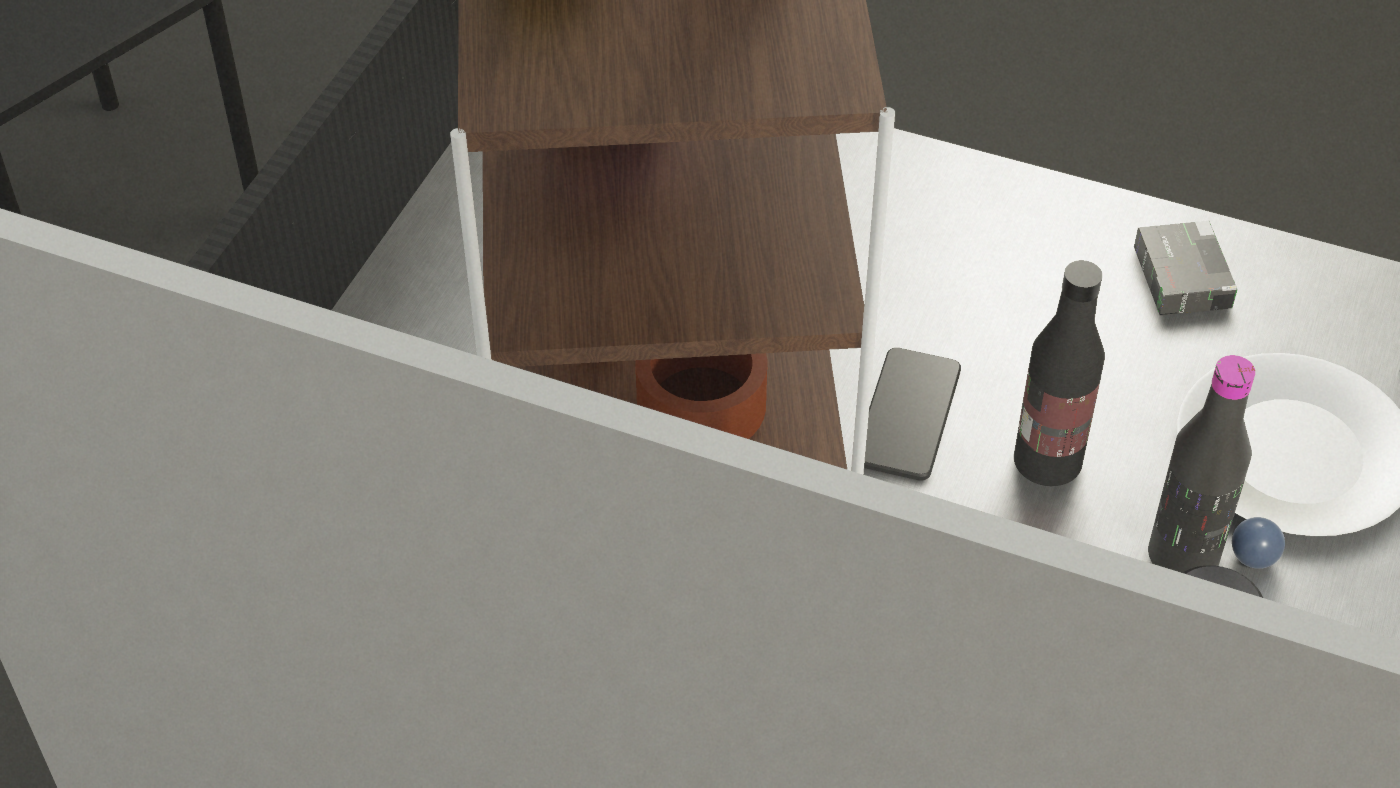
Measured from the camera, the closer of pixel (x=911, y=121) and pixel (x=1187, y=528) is pixel (x=1187, y=528).
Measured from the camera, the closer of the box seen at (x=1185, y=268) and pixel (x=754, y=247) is pixel (x=754, y=247).
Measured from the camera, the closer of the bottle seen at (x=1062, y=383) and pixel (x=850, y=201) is the bottle seen at (x=1062, y=383).
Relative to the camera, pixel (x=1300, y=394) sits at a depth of 1.90 metres.
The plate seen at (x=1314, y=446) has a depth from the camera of 1.86 metres.
